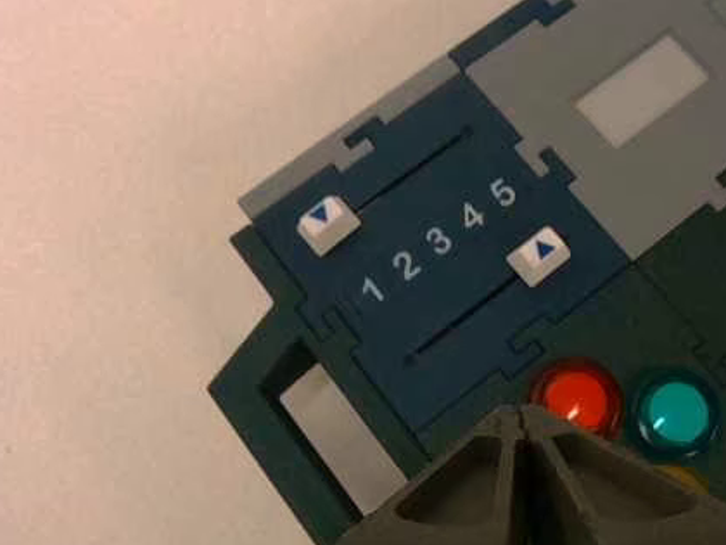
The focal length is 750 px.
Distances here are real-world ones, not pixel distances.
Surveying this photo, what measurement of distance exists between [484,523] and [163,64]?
371mm

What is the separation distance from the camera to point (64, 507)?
35.2 centimetres

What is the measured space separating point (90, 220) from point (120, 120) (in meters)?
0.055

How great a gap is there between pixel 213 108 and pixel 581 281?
0.225 meters

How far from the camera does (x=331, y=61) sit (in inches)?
15.67

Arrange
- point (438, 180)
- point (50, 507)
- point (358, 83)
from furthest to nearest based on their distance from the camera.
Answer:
point (358, 83) > point (50, 507) > point (438, 180)

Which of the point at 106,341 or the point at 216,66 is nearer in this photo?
the point at 106,341

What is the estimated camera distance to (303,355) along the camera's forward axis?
275 millimetres

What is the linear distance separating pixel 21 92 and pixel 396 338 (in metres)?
0.269

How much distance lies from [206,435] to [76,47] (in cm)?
21.8

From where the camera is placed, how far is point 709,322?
247mm

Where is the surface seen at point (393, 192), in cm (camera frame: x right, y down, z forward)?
(1.2, -2.9, 27.8)

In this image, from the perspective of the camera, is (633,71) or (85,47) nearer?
(633,71)

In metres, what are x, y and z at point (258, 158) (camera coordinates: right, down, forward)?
(-0.050, -0.057, 0.388)

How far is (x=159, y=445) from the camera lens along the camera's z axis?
35.3 cm

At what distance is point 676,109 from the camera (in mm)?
272

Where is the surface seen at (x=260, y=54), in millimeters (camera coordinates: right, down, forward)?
(-51, -113, 405)

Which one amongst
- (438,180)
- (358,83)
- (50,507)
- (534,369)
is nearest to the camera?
(534,369)

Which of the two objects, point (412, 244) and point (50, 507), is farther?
point (50, 507)

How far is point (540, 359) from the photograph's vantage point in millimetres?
253

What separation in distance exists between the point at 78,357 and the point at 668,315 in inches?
10.56

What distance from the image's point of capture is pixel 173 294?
37.3 centimetres

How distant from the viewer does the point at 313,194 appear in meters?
0.283
